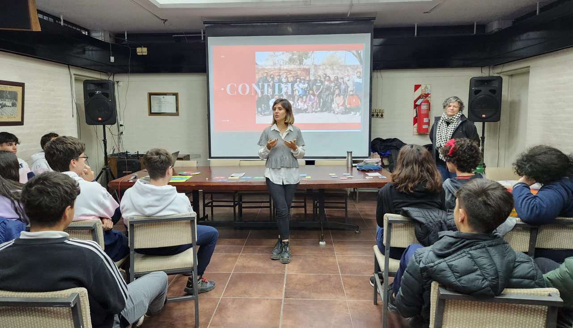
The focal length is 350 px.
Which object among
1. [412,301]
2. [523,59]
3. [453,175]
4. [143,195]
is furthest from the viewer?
[523,59]

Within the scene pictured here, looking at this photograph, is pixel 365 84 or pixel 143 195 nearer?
pixel 143 195

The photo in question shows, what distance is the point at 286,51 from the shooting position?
549cm

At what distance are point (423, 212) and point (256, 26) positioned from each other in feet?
14.5

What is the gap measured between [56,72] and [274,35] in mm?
3275

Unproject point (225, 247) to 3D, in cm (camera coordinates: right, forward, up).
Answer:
(-65, 368, -88)

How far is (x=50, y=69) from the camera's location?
196 inches

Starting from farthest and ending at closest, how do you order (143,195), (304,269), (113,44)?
(113,44) → (304,269) → (143,195)

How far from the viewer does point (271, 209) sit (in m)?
4.22

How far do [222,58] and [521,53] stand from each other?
4374 mm

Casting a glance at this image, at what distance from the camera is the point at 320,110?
561 centimetres

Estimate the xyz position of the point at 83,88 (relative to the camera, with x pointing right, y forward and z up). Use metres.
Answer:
(-3.08, 5.29, 1.14)

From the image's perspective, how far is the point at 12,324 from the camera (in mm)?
1219

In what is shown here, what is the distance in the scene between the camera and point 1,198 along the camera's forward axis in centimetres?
186

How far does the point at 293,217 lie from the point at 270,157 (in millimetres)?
1642

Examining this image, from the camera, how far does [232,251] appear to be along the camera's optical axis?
3.55 m

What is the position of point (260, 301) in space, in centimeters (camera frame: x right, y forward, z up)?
(-19, 255, -100)

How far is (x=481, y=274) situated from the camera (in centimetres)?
124

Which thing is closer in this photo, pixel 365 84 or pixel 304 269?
pixel 304 269

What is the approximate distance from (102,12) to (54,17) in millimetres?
782

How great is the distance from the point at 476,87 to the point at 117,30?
604cm

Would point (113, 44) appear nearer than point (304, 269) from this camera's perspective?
No

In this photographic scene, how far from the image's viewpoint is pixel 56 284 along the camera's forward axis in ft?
3.96
